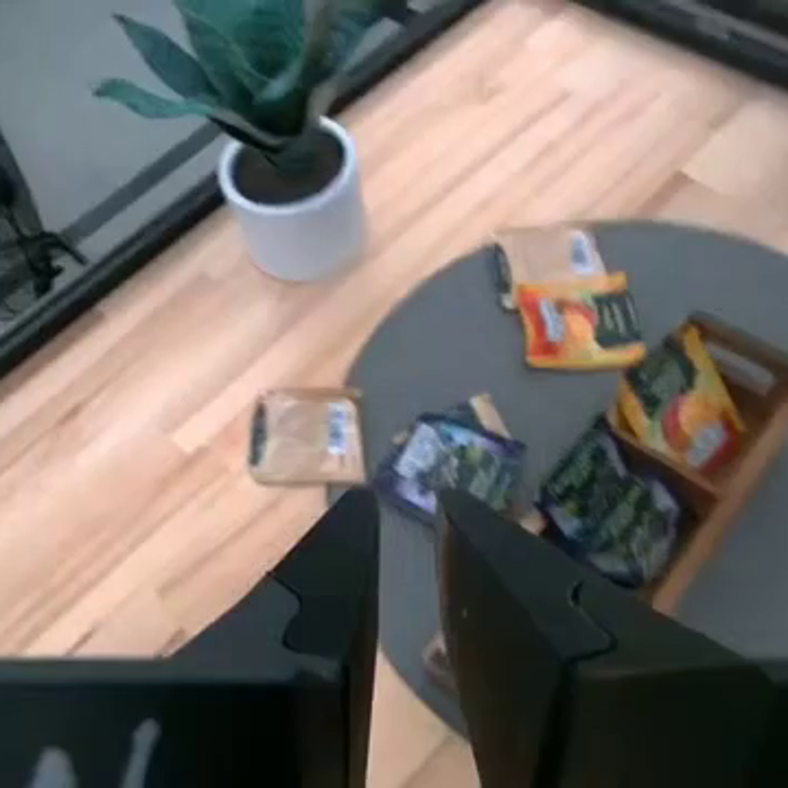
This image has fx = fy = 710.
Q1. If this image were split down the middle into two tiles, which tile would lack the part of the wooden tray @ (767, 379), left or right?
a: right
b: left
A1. b

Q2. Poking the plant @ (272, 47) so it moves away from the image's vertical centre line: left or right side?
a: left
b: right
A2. b

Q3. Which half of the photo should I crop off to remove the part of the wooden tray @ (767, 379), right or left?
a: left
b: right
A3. b

